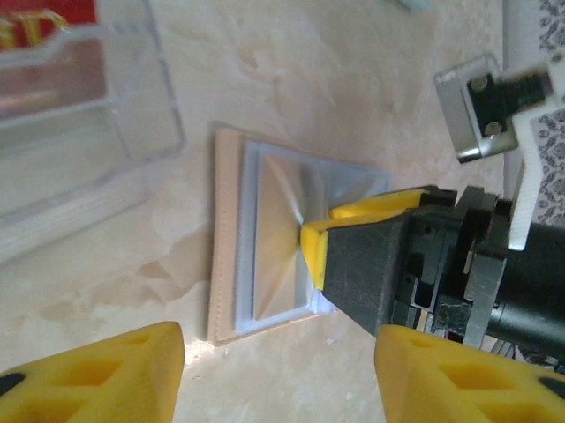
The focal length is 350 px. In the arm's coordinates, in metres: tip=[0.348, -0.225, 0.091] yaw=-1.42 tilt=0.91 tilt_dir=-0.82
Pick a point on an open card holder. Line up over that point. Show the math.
Open card holder: at (266, 238)
Spot straight below the gripper: (148, 295)
Gap right in the picture ~ 0.060 m
Gap up in the picture ~ 0.022 m
Picture right, in the arm's axes = (cos(yaw), sin(yaw)) = (cos(-1.42), sin(-1.42)) = (0.150, -0.989)
Picture up, in the arm's axes = (-sin(yaw), cos(yaw)) = (0.989, 0.150)
Move = gap right * picture right + gap up * picture up = 0.060 * (0.150, -0.989) + 0.022 * (0.989, 0.150) = (0.031, -0.056) m
New position = tip + move = (0.348, -0.225) + (0.031, -0.056) = (0.379, -0.281) m
Length of the move = sqrt(0.031**2 + (-0.056)**2) = 0.064 m
Lined up before moving (within 0.02 m)? 0.064 >= 0.02, so no
